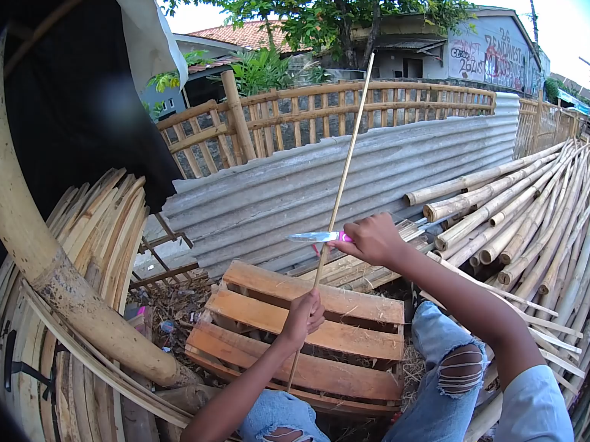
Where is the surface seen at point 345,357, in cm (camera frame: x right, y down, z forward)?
(19.4, 55.3, 80.5)

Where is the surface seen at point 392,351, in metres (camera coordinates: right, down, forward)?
(0.262, 0.363, 0.530)

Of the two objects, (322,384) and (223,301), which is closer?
(322,384)

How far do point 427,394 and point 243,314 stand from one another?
509 millimetres

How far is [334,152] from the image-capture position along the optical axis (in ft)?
3.11

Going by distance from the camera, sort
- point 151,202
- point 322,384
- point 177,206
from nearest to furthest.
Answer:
point 322,384
point 177,206
point 151,202

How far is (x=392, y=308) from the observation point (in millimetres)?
642

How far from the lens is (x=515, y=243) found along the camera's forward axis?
27.82 inches

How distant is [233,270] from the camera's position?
72.4 cm

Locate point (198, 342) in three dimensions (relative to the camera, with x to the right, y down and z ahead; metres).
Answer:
(-0.260, 0.321, 0.519)

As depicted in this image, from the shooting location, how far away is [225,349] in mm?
519

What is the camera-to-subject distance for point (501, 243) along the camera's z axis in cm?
74.4

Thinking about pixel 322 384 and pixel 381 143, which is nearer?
pixel 322 384

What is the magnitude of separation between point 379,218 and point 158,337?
4.321 ft

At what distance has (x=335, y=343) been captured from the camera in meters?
0.56

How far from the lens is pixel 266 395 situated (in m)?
0.32

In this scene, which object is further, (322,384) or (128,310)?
(128,310)

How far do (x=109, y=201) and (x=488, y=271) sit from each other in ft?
5.42

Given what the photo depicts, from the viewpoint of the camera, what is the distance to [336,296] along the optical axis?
0.68 m

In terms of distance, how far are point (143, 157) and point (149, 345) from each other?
2.494ft

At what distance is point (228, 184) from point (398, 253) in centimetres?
73.8

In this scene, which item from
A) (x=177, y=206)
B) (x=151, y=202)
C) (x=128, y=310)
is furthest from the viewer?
(x=151, y=202)

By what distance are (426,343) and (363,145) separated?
2.674 ft
